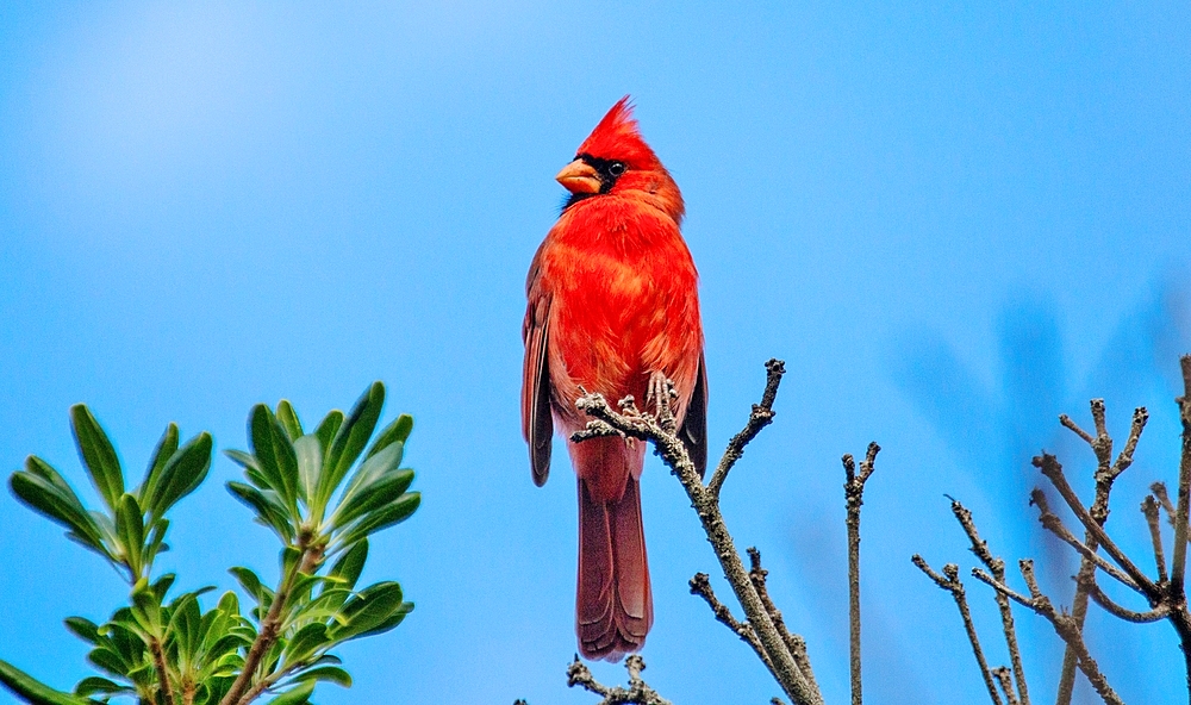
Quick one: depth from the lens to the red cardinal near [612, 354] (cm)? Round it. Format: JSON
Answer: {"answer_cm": 68}
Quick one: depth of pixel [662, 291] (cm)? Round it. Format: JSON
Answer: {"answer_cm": 68}
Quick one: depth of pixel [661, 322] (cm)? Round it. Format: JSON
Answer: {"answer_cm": 68}
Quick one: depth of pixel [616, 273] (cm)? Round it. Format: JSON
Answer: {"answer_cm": 68}
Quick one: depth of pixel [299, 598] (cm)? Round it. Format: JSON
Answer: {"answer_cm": 38}
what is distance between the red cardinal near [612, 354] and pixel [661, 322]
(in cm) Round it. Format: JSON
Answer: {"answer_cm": 2}
